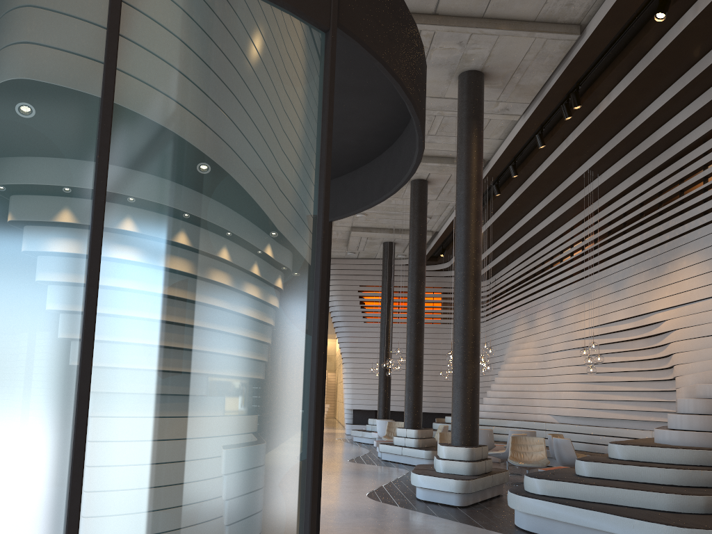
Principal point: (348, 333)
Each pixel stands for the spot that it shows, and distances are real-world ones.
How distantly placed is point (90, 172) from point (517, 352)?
15.4 m

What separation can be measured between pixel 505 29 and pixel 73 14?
24.7 ft

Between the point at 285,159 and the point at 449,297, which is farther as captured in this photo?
the point at 449,297

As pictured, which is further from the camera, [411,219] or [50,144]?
[411,219]

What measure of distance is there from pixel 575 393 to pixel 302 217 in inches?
489

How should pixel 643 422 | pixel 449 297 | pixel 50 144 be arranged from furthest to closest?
pixel 449 297 → pixel 643 422 → pixel 50 144

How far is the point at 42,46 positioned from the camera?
1404 millimetres

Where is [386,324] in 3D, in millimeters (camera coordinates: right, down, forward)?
(1129, -266, 18182)

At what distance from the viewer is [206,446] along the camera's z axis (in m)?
1.51

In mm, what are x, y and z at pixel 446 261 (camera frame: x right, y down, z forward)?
(3264, -2409, 20445)

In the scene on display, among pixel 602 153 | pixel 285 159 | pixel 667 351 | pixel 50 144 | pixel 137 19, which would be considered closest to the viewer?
pixel 50 144

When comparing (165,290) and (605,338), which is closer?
(165,290)

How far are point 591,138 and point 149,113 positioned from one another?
1027cm

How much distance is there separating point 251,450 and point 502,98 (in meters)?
9.24

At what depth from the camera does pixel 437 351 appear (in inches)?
823

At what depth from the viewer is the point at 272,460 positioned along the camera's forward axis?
5.35 ft

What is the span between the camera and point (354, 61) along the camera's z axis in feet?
8.57

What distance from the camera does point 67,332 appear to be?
4.51 feet

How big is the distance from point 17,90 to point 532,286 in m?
15.4

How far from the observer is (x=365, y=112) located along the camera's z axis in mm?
3073

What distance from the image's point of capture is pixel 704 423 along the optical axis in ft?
21.9

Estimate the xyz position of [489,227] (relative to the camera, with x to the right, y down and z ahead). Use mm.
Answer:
(3599, -2709, 15727)

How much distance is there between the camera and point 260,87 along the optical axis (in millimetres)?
1669
